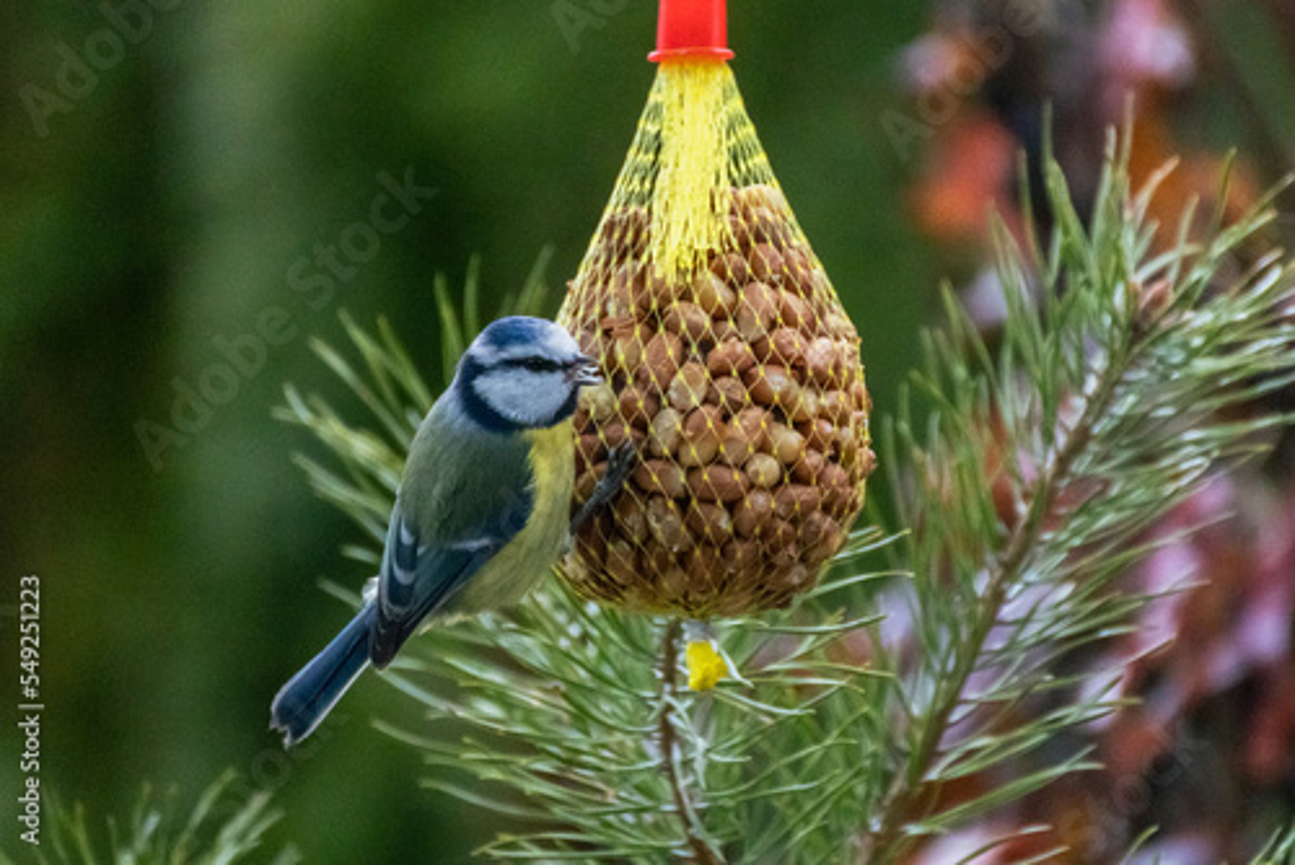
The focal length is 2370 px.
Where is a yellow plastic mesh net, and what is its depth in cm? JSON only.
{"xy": [710, 374], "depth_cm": 53.6}
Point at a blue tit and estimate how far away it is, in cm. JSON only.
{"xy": [462, 508], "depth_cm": 60.3}
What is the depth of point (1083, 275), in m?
0.51
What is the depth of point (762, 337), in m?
0.54
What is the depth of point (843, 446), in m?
0.54
